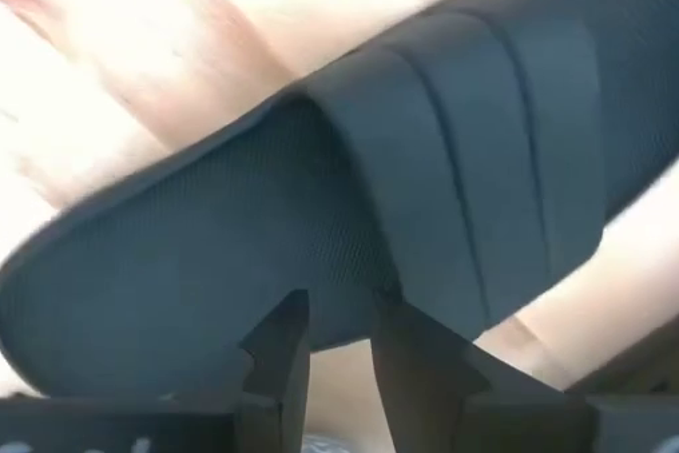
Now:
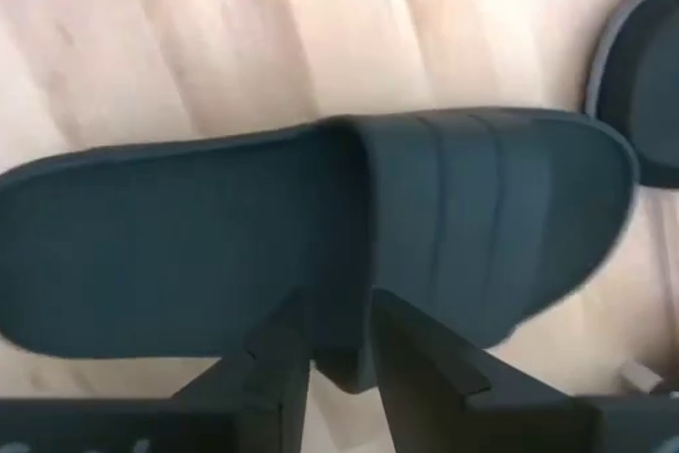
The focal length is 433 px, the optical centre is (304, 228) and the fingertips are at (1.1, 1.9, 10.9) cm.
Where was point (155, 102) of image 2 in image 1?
[119, 138]
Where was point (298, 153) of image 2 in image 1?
[275, 133]
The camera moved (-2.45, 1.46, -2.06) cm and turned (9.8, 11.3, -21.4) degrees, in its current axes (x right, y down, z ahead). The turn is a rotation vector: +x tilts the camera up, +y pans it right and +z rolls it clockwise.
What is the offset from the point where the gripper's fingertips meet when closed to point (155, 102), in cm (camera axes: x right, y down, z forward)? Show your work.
In image 1: (119, 138)
Lens distortion: small
With the camera's turn undone = (119, 138) rotated by (-9.8, -11.3, 21.4) degrees = (55, 125)
Shift in x = 55 − 155 = -100 px
Pixels from centre = 55 − 304 = -249 px
Depth = (focal length × move right − pixels from centre × move ahead) ÷ shift = (433 × (-2.45) − (-249) × (-2.06)) ÷ (-100) = (-1060.85 − 512.94) ÷ (-100) = -1573.79 ÷ (-100) = 15.7 cm
Right of the camera = (x − centre x) × depth ÷ focal length = (155 − 304) × 15.7 ÷ 433 = -5.4 cm
Down from the camera = (y − centre y) × depth ÷ focal length = (102 − 228) × 15.7 ÷ 433 = -4.6 cm
Offset = (right, down, depth) − fingertips = (-5.4, -4.6, 15.7) − (1.1, 1.9, 10.9) = (-6.5, -6.5, 4.8) cm
Between the fingers? no
